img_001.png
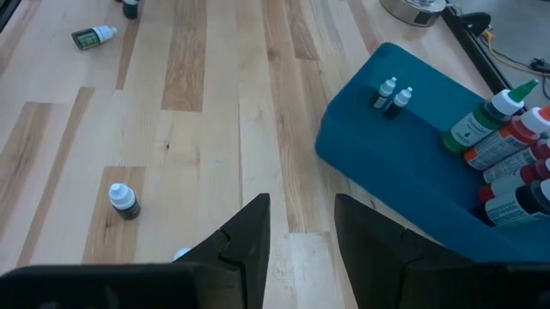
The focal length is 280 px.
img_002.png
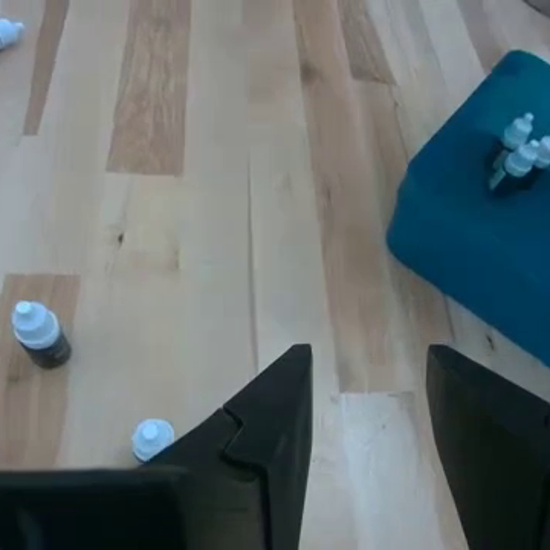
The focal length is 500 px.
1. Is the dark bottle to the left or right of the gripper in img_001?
right
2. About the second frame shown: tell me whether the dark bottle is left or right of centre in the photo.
left
